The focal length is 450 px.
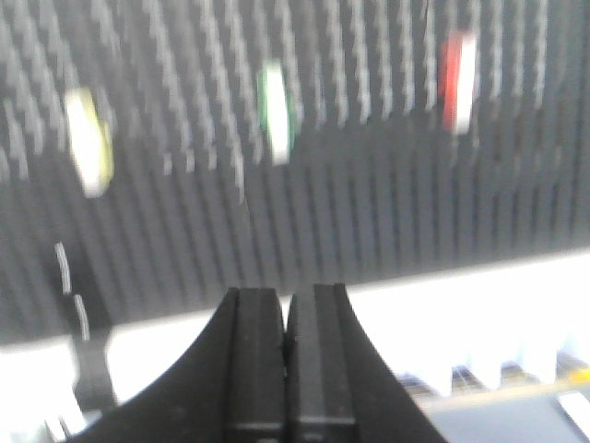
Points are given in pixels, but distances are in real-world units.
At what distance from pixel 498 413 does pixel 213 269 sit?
1.22 m

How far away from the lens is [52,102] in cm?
30.2

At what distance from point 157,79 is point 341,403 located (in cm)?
27.3

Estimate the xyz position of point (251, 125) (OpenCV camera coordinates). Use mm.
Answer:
(-23, -55, 320)

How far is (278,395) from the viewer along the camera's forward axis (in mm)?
77

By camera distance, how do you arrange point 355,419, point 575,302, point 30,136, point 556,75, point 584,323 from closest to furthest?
point 355,419, point 30,136, point 556,75, point 575,302, point 584,323

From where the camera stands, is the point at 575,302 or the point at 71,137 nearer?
the point at 71,137

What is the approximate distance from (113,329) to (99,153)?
0.15 meters

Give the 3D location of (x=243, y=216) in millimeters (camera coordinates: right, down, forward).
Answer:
(-30, 10, 345)

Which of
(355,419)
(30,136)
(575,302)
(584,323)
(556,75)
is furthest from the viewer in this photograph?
(584,323)

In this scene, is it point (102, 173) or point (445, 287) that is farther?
point (445, 287)

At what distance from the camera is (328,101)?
1.049 feet

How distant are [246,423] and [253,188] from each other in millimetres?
271

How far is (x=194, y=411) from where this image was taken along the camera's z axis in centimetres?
6.6

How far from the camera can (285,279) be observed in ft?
1.21

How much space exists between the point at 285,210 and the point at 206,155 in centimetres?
7.2

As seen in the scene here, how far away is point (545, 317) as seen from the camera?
38.1 centimetres

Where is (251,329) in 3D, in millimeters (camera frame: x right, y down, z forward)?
(-7, 26, 95)

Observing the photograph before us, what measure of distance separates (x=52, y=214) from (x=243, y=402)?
0.30m

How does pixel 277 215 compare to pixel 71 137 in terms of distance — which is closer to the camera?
pixel 71 137

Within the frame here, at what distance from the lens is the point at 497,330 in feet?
1.27

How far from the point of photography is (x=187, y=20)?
292 mm

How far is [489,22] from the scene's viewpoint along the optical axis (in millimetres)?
312
